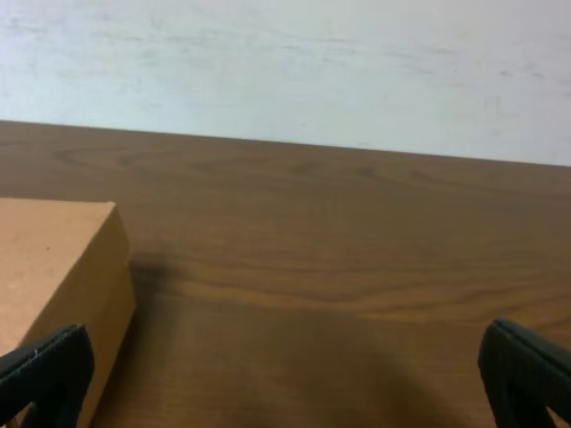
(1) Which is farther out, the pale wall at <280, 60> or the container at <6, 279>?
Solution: pale wall
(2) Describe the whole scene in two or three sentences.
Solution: A brown wood-grain surface stretches across the view, with a pale, whitish area behind it. A tan, box-like object sits at the left edge, partly out of frame. Two black gripper fingers show at the lower left and lower right corners.
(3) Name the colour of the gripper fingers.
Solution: Black.
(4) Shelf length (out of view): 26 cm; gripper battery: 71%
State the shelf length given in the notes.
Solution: The shelf length is given as 26 cm.
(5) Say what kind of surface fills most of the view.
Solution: It is a brown surface with a visible wood grain.
